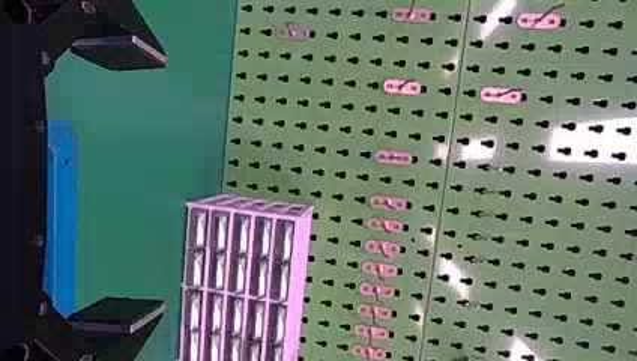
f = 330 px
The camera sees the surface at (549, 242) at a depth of 66.5 cm.
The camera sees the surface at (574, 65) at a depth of 63.3 cm.
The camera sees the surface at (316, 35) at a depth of 70.0 cm.
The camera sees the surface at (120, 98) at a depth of 42.3 cm.
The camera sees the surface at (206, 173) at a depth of 67.5 cm.
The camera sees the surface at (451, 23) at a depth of 65.7 cm.
